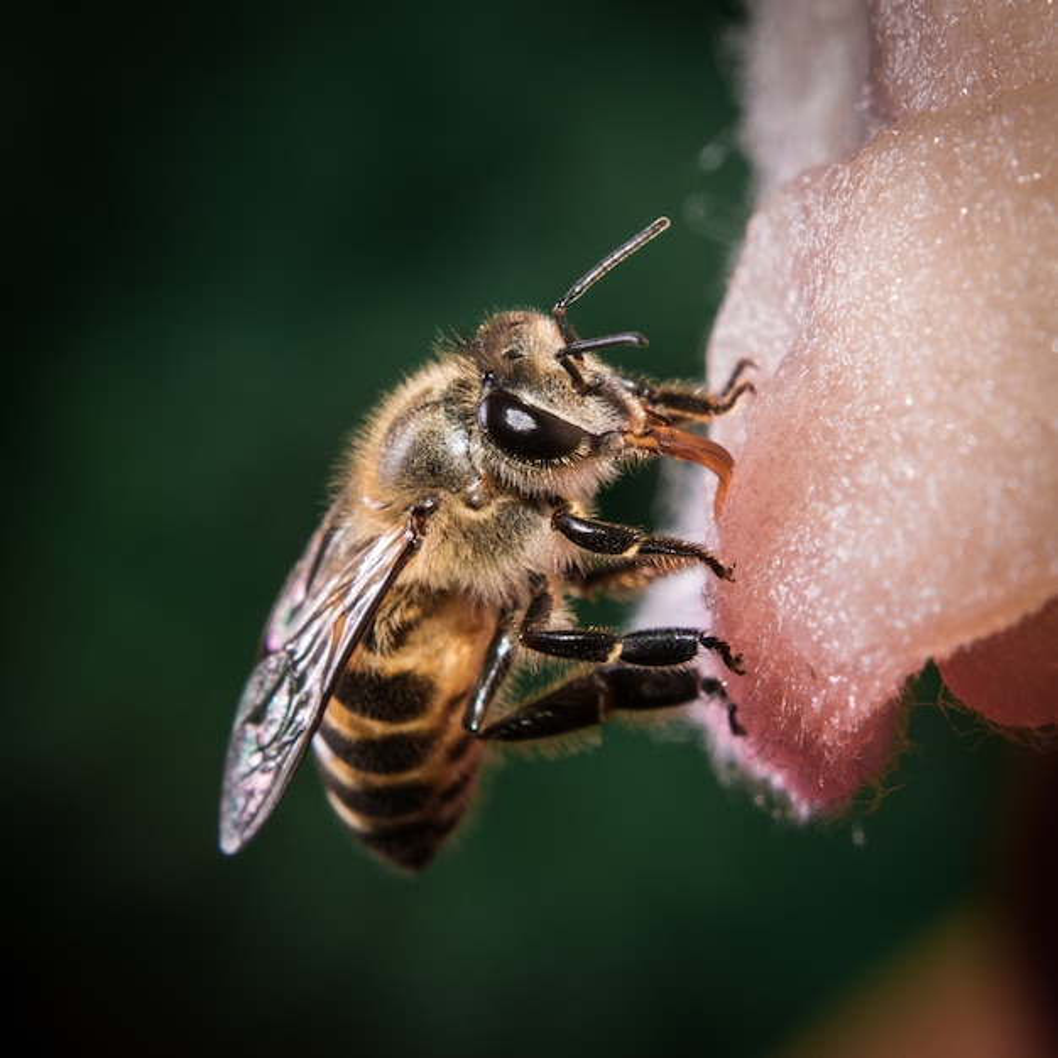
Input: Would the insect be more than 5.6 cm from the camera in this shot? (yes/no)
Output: no
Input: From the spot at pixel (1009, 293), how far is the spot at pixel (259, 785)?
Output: about 2 cm
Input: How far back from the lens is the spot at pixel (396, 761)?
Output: about 4 cm
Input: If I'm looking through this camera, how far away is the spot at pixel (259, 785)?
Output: about 4 cm
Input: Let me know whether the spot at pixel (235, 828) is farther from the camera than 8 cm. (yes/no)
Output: no
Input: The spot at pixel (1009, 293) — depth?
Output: about 3 cm
